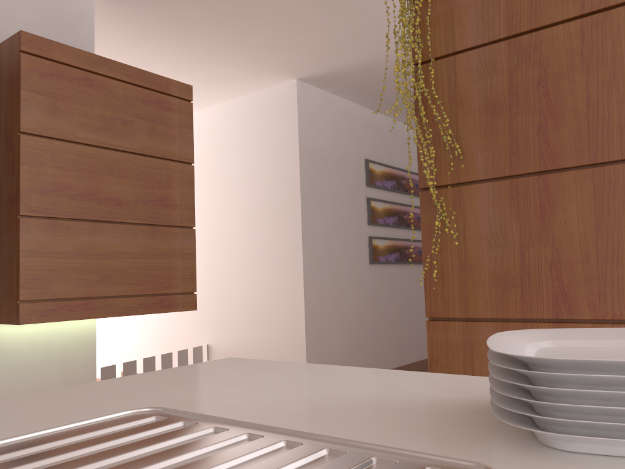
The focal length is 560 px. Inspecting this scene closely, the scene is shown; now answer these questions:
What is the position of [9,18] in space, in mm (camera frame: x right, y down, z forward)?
(-1425, -1014, 2632)

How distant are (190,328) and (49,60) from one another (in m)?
3.03

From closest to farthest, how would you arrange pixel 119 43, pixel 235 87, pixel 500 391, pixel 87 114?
pixel 500 391 < pixel 87 114 < pixel 119 43 < pixel 235 87

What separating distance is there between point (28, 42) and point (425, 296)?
6.27ft

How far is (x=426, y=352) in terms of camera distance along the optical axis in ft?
18.7

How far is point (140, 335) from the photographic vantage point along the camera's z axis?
5.43 meters

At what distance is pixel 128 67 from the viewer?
8.83 ft

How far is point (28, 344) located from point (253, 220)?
2228 millimetres

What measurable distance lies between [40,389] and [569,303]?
232cm

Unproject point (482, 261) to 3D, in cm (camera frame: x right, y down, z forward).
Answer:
(49, 8, 161)

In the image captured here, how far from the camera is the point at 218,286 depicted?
4776mm

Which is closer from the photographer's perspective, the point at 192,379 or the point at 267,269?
the point at 192,379

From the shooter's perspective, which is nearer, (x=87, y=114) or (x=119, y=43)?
(x=87, y=114)

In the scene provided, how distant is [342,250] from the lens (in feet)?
15.2

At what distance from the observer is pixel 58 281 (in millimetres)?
2337

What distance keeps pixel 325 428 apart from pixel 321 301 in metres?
3.89

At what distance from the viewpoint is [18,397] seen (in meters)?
0.69

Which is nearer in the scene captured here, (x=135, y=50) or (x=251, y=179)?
(x=135, y=50)

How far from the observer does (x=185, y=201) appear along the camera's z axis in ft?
9.53

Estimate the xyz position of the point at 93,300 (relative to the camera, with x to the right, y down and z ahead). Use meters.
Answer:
(-0.96, 0.29, 2.45)

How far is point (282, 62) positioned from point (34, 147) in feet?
6.99

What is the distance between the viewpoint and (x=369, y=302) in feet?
16.1

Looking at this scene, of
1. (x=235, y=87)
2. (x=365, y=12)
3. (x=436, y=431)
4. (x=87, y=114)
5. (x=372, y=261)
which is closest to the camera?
(x=436, y=431)
